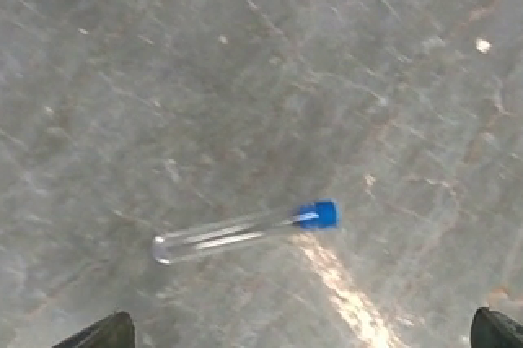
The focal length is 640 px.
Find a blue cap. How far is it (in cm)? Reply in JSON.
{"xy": [320, 215], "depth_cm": 29.6}
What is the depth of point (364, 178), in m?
0.31
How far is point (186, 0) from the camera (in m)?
0.30
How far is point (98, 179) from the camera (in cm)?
28.3
